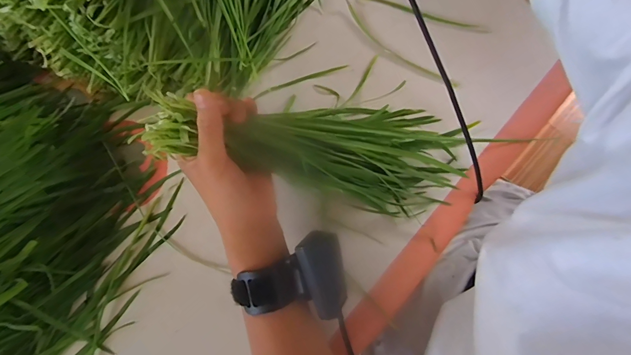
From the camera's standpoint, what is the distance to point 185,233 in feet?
1.187

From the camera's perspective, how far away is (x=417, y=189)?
367mm

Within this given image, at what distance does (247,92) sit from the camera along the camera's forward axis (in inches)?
15.26

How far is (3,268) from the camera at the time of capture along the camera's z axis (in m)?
0.306

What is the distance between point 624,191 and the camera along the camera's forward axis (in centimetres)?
17.8

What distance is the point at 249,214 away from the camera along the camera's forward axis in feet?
0.976

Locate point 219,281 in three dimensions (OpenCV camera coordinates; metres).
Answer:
(-0.097, 0.104, 0.358)

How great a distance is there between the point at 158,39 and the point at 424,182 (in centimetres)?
30.1

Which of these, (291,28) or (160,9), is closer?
(160,9)

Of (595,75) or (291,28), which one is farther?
(291,28)

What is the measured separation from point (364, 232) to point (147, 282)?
222 mm

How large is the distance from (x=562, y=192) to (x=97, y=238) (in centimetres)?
40.7

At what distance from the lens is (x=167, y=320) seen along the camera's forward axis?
34.7 centimetres

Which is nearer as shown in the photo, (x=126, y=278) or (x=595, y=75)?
(x=595, y=75)

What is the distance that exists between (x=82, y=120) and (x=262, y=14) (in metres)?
0.224

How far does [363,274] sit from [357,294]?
0.020 metres

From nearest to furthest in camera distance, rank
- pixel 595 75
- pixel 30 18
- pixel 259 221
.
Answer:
pixel 595 75, pixel 259 221, pixel 30 18

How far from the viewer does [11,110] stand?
0.345 meters

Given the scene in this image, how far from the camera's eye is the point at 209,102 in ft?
0.891

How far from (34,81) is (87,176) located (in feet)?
0.413

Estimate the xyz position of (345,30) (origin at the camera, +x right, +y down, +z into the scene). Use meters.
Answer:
(0.035, -0.168, 0.409)

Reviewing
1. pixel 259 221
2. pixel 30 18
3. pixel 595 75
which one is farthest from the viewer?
pixel 30 18

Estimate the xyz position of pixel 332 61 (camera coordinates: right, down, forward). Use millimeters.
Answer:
(19, -130, 399)
